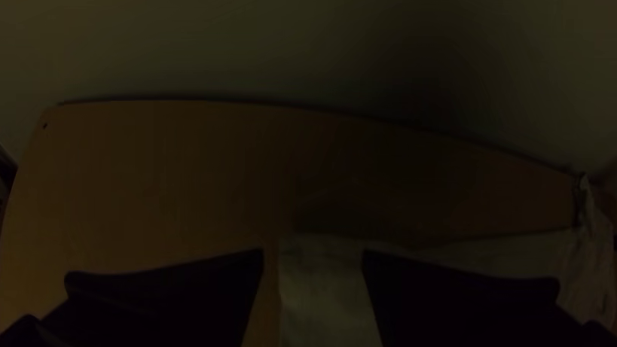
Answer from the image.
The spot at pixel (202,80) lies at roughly two hundred twenty-six millimetres from the camera.
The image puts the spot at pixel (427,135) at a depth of two hundred thirty-nine millimetres.
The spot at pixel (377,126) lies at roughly two hundred thirty-one millimetres from the camera.
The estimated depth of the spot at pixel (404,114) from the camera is two hundred sixty-five millimetres.
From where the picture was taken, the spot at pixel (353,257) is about one hundred sixty-five millimetres away.
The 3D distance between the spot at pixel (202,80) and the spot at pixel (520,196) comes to three hundred sixty-seven millimetres.
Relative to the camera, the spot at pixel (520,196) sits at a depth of two hundred twenty-nine millimetres.
